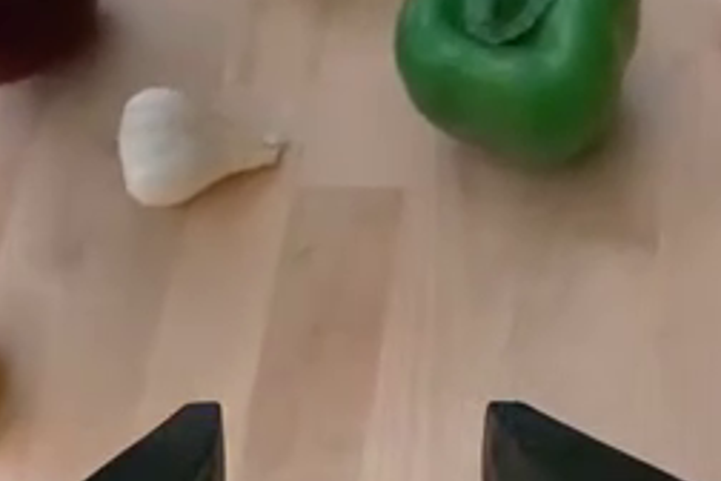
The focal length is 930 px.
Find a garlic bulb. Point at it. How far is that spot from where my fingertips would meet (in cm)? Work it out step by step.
Where the fingertips would meet: pixel (357, 461), depth ≈ 11.0 cm
Garlic bulb: pixel (184, 156), depth ≈ 37.3 cm
Ahead = object depth - fingertip depth = 37.3 - 11.0 = 26.3 cm
Right of the fingertips ≈ -4.5 cm
Down from the fingertips ≈ -7.6 cm
Distance = √(ahead² + right² + down²) = √(26.3² + (-4.5)² + (-7.6)²) = 27.7 cm
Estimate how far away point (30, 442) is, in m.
0.39
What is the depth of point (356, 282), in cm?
36.1
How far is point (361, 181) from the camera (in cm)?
37.7
